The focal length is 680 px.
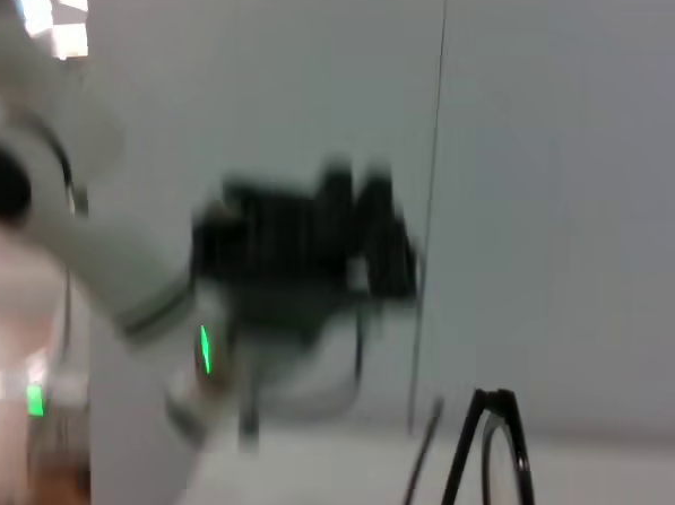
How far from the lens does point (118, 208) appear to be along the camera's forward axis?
788 millimetres

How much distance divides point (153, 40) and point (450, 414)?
0.549 metres

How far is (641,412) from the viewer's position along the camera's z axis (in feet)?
2.693

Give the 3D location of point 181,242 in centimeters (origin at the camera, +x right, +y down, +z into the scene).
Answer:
(-18.1, -1.2, 79.4)

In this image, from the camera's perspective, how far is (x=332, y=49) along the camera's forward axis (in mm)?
763

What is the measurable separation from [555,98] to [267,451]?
1.631ft

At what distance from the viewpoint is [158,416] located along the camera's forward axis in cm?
78.2

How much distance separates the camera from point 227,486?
639mm

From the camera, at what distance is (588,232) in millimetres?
794

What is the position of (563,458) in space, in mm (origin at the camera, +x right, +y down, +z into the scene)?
(253, 231, 771)

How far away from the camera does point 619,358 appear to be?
81.4cm

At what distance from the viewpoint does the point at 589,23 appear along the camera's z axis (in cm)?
75.3

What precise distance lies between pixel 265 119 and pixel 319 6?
0.446 feet

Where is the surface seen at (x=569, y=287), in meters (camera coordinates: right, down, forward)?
(0.271, 0.041, 0.804)

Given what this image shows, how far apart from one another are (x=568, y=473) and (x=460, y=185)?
1.093 ft

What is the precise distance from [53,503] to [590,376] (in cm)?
134.1

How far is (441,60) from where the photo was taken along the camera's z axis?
76.4cm

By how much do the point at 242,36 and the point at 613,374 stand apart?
58.0 cm
